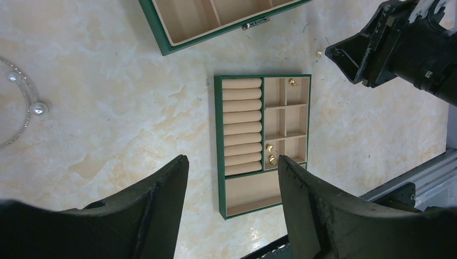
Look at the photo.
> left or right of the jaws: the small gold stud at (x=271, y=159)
right
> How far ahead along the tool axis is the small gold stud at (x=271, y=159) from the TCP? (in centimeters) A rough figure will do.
13
